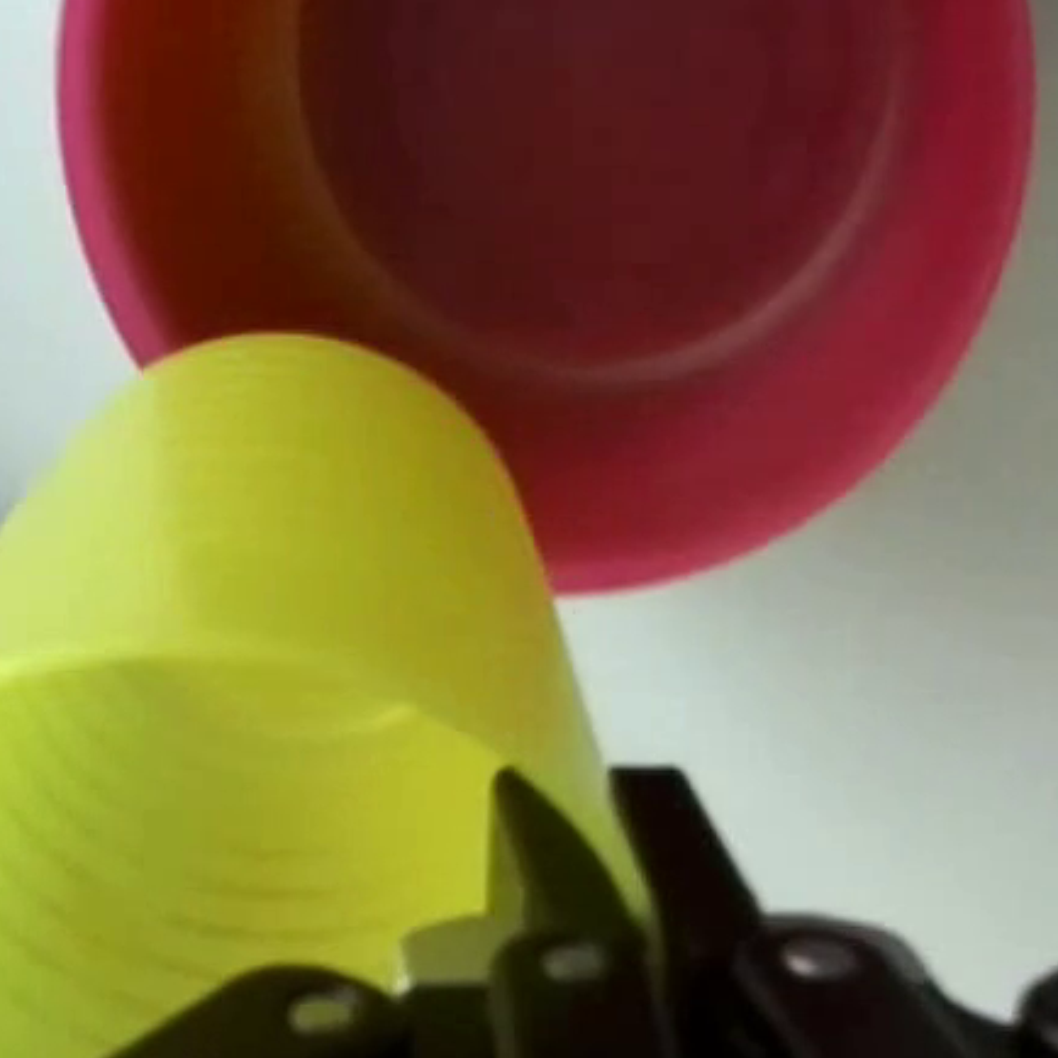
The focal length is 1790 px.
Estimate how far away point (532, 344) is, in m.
0.283
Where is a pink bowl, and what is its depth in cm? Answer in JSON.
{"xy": [547, 67], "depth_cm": 26.2}
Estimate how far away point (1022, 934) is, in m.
0.316
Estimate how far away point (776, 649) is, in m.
0.302
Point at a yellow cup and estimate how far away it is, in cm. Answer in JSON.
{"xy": [49, 908], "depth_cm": 19.5}
